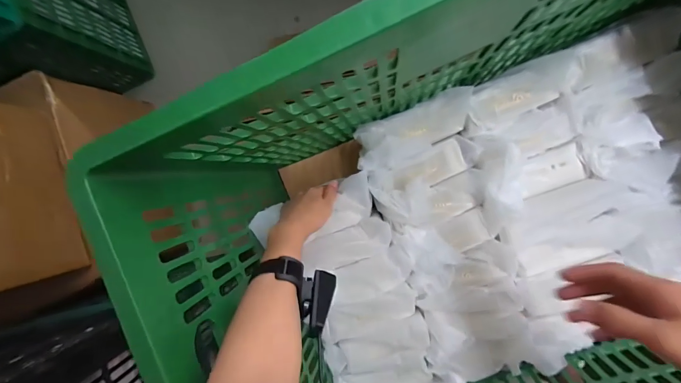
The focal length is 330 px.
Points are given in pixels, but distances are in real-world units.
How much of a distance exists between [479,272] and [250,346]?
1.197 feet

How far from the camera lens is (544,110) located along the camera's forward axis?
1.529ft

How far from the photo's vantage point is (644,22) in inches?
17.00

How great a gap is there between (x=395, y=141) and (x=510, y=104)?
0.171 metres

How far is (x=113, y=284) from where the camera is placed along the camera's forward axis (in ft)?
0.819

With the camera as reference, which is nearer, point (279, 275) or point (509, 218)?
point (279, 275)

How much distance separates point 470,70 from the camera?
45.1 cm

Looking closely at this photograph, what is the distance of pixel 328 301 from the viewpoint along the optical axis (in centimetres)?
37.5

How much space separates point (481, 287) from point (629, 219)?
0.214 m

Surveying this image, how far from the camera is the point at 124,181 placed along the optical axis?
0.284 metres

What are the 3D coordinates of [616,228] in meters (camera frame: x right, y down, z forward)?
(0.382, 0.051, 0.451)

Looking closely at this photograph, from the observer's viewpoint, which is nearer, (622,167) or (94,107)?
(622,167)

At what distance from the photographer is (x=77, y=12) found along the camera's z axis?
2.833 ft

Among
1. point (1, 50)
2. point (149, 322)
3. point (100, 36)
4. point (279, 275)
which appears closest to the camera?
point (149, 322)

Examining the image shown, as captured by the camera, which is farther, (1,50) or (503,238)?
(1,50)

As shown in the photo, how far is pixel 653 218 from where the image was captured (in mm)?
432

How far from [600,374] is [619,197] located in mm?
232

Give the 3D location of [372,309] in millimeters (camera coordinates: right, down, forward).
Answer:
(50, 188, 521)

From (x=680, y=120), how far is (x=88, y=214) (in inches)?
26.70

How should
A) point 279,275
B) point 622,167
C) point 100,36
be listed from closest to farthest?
point 279,275 → point 622,167 → point 100,36

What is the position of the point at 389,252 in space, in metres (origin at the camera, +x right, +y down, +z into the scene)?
(0.077, 0.094, 0.508)

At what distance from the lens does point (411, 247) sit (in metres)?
0.478

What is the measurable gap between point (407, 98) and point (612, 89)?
27.3 cm
